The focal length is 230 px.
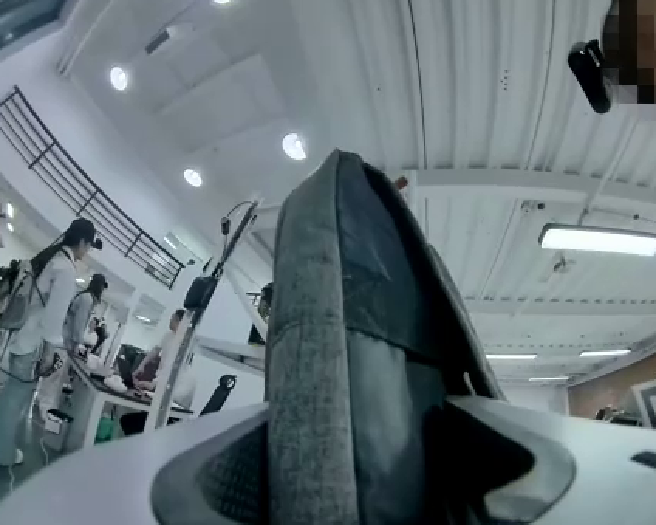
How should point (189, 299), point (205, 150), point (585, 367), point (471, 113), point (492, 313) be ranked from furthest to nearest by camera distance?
point (585, 367) > point (492, 313) > point (205, 150) > point (471, 113) > point (189, 299)

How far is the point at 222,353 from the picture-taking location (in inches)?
24.43

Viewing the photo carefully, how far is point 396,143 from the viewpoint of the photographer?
148.1 centimetres

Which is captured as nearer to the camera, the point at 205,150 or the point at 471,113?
the point at 471,113

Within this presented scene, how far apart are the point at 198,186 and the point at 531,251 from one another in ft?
12.708

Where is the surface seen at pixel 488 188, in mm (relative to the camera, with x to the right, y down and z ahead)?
(1043, -534, 1322)

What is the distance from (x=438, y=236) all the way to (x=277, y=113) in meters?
1.780

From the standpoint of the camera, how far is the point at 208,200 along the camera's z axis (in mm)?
3015

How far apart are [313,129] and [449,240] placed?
61.62 inches

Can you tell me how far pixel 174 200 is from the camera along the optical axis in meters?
3.262

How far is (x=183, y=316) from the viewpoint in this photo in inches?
22.99

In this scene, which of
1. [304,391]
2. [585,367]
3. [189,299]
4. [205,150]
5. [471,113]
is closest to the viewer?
[304,391]

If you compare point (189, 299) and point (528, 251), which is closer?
point (189, 299)

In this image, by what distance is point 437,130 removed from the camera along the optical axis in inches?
52.10

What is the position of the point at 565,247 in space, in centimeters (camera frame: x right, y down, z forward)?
(174.3, -18.0, 121.5)

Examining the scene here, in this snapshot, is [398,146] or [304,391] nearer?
[304,391]

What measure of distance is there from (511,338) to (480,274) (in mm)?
2063

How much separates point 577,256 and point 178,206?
5158mm

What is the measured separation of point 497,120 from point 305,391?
173.9cm

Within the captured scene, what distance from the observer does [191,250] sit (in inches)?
168.95

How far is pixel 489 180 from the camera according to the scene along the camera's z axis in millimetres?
1324

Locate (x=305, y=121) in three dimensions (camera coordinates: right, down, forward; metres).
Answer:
(-0.148, -0.808, 1.281)

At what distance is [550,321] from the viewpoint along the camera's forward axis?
2457mm
